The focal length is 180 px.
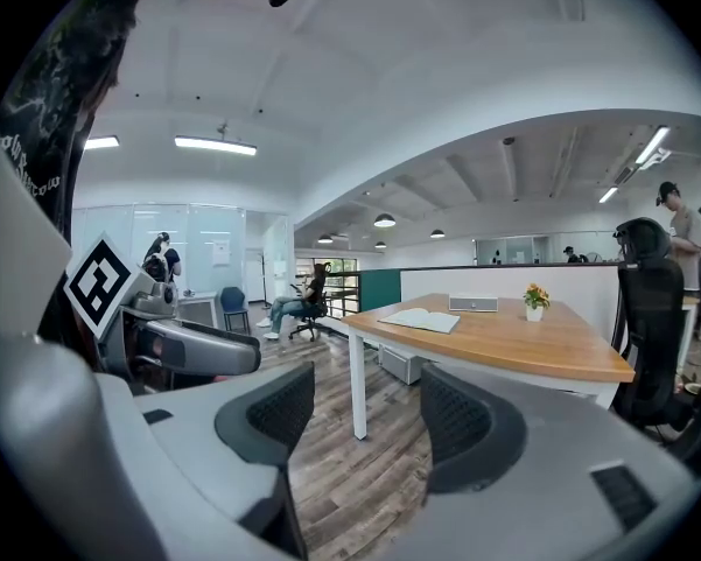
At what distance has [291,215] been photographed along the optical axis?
150.59 inches

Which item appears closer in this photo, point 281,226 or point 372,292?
point 372,292

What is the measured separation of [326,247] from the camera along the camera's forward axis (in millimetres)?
5839

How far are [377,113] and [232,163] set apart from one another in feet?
9.838

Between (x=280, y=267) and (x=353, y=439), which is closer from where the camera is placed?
(x=353, y=439)

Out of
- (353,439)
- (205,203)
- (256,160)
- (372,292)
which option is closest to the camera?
(353,439)

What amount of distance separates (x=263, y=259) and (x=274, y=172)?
2.334 m

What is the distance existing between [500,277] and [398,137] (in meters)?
1.879

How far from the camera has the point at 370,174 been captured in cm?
207.7

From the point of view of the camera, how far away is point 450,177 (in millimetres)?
3942

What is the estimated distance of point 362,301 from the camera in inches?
89.79

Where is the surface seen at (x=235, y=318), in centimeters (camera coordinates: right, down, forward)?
(-226.4, 75.3, 312.7)

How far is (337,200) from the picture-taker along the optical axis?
107.30 inches

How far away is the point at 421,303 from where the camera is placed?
1.054 m

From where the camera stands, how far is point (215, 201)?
285.8 cm

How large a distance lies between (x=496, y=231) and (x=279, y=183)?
20.593ft

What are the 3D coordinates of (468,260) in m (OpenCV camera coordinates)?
(3.876, -0.651, 5.116)

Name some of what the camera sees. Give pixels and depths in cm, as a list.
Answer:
- notebook [419, 320]: 70.9 cm
